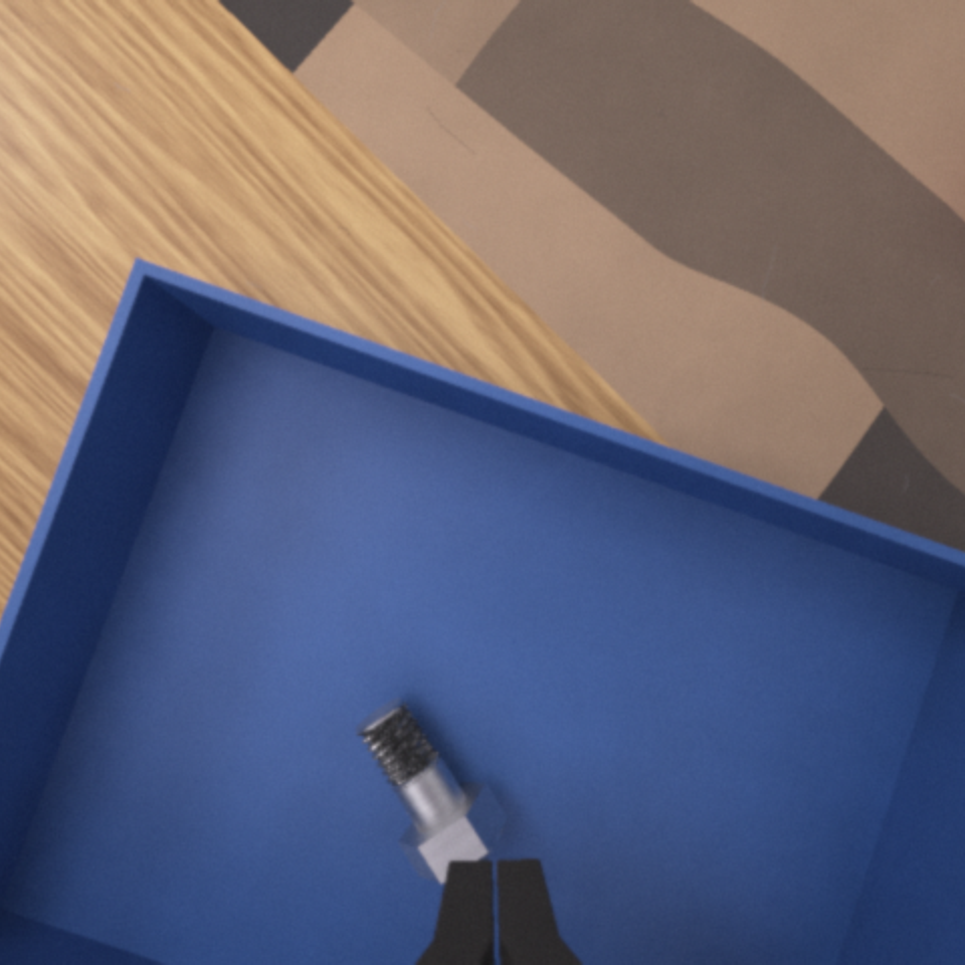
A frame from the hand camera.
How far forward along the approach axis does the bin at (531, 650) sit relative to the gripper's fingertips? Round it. I'd say 8 centimeters.
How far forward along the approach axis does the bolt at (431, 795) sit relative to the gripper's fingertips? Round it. I'd say 5 centimeters.
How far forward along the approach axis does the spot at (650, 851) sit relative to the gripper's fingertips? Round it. I'd say 6 centimeters.
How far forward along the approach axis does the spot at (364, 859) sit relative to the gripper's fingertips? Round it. I'd say 6 centimeters.
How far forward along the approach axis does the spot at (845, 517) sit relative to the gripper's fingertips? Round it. I'd say 4 centimeters.
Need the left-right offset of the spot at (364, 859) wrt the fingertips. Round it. 4 centimeters left, approximately.
